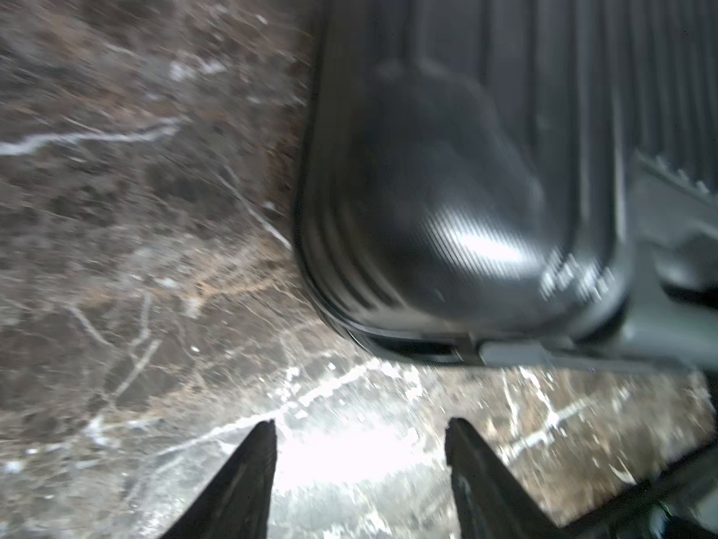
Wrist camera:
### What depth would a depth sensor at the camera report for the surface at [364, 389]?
Around 29.0cm.

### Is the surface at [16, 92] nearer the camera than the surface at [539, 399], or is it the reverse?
It's the surface at [16, 92].

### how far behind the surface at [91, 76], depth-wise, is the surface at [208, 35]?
3.8cm more distance.

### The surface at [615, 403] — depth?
Estimated at 44.7cm.

